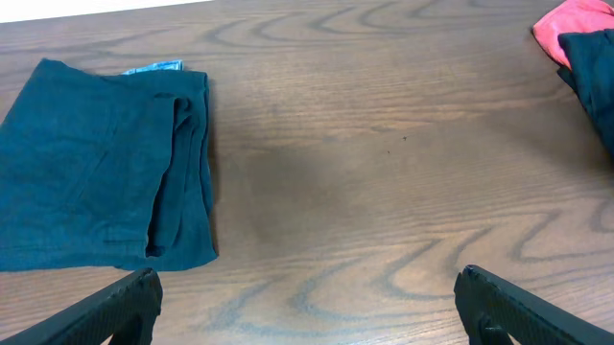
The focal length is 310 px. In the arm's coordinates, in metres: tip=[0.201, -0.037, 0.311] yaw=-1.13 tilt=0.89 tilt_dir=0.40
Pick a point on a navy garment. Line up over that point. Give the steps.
Navy garment: pixel (107, 193)
Going straight down, the gripper lands at: (291, 307)
Offset right in the picture ≈ -0.218 m
Offset up in the picture ≈ 0.116 m
Picture right, in the arm's axes = (cos(yaw), sin(yaw)) = (cos(-1.13), sin(-1.13)) = (0.427, -0.904)
Picture up, in the arm's axes = (-sin(yaw), cos(yaw)) = (0.904, 0.427)
Move = offset right × picture right + offset up × picture up = -0.218 × (0.427, -0.904) + 0.116 × (0.904, 0.427) = (0.012, 0.247) m
Goal = tip + move = (0.201, -0.037) + (0.012, 0.247) = (0.213, 0.210) m
Length of the move = √(0.012² + 0.247²) = 0.247 m
Lined up before moving (within 0.02 m)? 0.247 ≥ 0.02, so no
